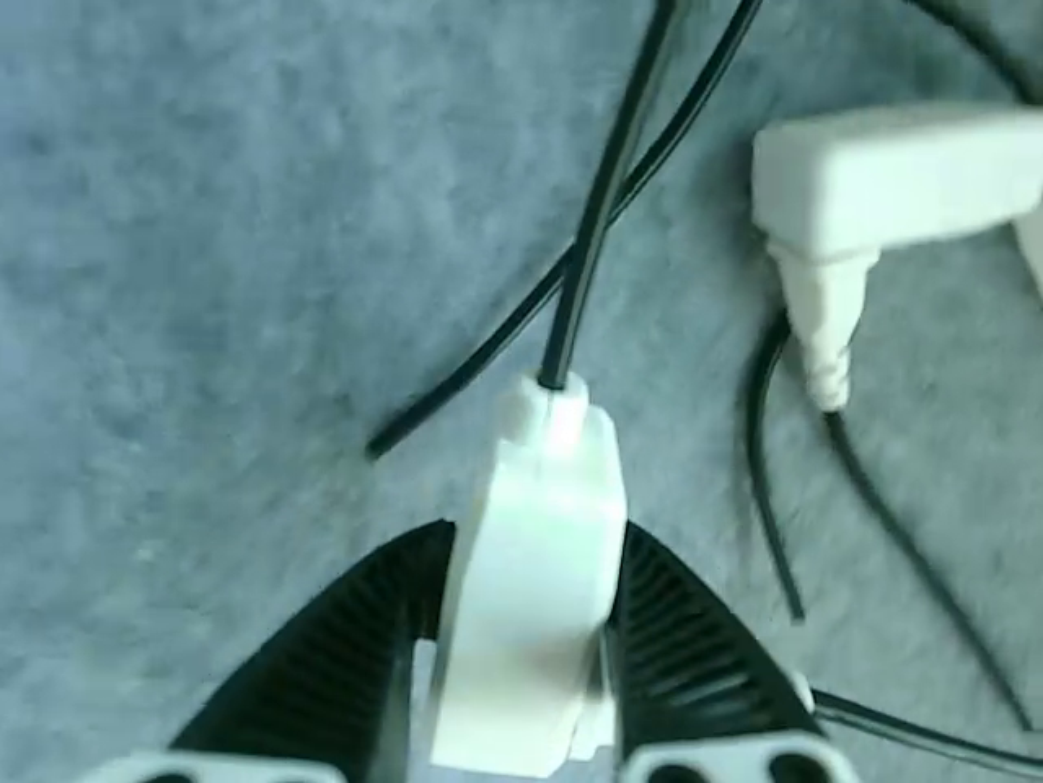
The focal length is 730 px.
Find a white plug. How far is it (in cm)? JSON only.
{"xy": [536, 589], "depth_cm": 10.4}
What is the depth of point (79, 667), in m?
0.154
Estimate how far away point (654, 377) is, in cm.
16.8
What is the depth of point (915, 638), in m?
0.209
